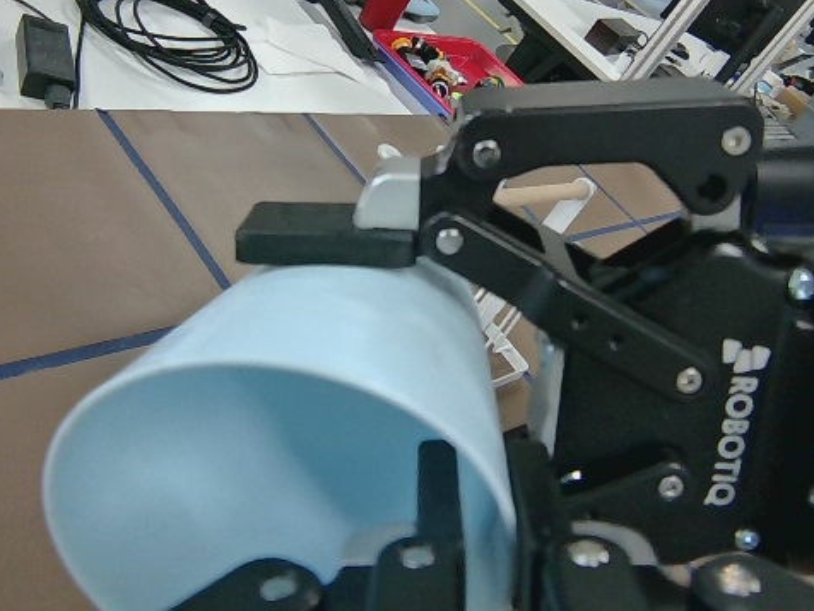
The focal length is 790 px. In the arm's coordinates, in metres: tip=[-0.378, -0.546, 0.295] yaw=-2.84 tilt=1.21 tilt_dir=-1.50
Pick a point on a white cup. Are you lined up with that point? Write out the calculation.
White cup: at (262, 435)
Going straight down, the gripper lands: below the picture
Gap right in the picture ≈ -0.039 m
Gap up in the picture ≈ 0.027 m
Picture right, in the arm's axes = (cos(yaw), sin(yaw)) = (cos(-2.84), sin(-2.84)) = (-0.955, -0.297)
Picture up, in the arm's axes = (-sin(yaw), cos(yaw)) = (0.297, -0.955)
Move = gap right · picture right + gap up · picture up = -0.039 · (-0.955, -0.297) + 0.027 · (0.297, -0.955) = (0.045, -0.014) m
Goal = tip + move = (-0.378, -0.546) + (0.045, -0.014) = (-0.333, -0.560) m
Distance to move = √(0.045² + (-0.014)²) = 0.047 m
Lined up (within 0.02 m)? 0.047 ≥ 0.02, so no
